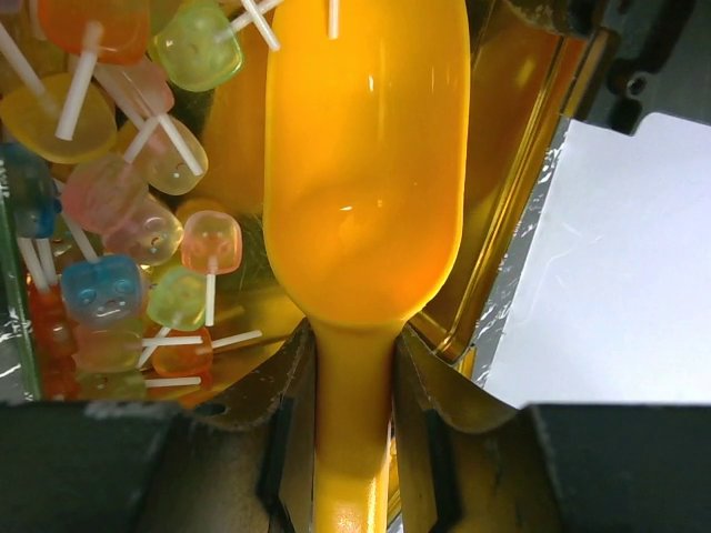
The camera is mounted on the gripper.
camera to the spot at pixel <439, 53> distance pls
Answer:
0.109 metres
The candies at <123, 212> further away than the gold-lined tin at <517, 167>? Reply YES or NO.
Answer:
NO
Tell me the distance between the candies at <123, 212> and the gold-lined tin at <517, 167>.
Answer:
0.148 metres
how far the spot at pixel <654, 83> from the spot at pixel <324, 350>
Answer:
0.096 metres
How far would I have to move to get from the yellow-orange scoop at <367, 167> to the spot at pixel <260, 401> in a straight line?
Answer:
0.062 metres
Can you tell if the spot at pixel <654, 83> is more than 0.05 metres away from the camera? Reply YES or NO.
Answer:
YES
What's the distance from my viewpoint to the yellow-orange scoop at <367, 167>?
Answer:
0.111 metres
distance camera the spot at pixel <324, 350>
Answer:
0.114 metres
